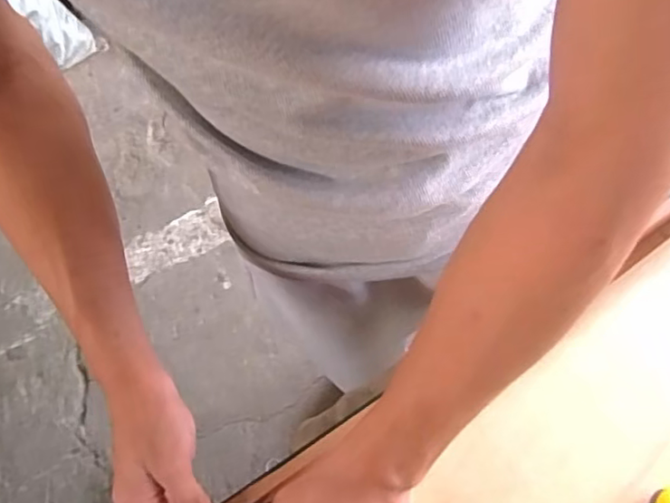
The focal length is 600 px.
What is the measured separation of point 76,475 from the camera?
4.002 ft

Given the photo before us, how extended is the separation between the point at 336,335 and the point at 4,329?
1.093 metres

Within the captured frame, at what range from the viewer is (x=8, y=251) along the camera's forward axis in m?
1.444

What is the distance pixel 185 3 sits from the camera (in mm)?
208

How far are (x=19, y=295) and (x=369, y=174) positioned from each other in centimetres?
127.6

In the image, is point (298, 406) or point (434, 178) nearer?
point (434, 178)

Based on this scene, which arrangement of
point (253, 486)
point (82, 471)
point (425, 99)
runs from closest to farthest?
point (425, 99)
point (253, 486)
point (82, 471)

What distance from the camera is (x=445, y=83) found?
0.925 feet

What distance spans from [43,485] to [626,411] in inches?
45.33

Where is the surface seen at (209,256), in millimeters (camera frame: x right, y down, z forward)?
(-291, 9, 1397)

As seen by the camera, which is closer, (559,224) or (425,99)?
(559,224)

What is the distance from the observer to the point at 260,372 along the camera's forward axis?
4.169 feet

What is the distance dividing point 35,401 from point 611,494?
47.10 inches

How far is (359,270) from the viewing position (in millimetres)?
445

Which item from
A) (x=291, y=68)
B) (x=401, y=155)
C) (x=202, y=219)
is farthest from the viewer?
(x=202, y=219)

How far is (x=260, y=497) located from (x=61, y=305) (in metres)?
0.181

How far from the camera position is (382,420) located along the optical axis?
0.358 metres

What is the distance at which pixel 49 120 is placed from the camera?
0.367 meters

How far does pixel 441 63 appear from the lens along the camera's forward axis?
0.933 feet

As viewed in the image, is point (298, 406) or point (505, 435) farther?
point (298, 406)

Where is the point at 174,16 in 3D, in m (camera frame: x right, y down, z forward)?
(-0.057, -0.083, 0.210)

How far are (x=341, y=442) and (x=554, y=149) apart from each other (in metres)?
0.229

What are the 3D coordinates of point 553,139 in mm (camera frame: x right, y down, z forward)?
(93, -48, 249)
